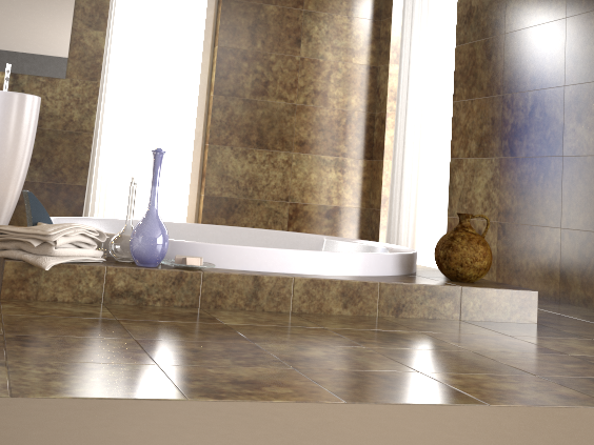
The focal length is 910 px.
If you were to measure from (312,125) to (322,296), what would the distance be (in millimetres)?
3484

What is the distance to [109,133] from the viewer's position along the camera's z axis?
6.22 meters

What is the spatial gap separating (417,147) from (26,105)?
8.40 feet

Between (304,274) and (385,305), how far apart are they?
1.04 feet

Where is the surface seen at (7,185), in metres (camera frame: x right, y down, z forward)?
(-1.81, -0.23, 5.71)

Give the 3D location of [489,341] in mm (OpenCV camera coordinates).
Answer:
(613, 366, 3086)

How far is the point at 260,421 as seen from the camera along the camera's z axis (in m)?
1.77

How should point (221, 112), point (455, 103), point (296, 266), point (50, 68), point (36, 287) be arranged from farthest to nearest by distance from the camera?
point (221, 112), point (50, 68), point (455, 103), point (296, 266), point (36, 287)

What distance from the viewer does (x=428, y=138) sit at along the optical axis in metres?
6.72

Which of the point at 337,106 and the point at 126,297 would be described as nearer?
the point at 126,297

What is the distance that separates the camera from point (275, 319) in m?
3.15

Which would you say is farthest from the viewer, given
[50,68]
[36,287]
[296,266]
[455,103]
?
[50,68]

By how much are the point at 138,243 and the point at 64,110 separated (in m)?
3.24

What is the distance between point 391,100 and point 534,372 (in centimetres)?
435

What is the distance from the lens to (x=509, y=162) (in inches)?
202

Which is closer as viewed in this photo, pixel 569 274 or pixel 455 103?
pixel 569 274

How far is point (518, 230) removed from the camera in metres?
5.04

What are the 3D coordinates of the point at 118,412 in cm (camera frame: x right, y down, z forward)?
(-32, 33, 174)

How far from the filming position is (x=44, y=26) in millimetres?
6069

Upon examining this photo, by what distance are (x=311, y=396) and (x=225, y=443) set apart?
440 millimetres

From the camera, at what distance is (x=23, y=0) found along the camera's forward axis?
19.7 ft

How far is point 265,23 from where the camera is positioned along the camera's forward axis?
6.59 metres
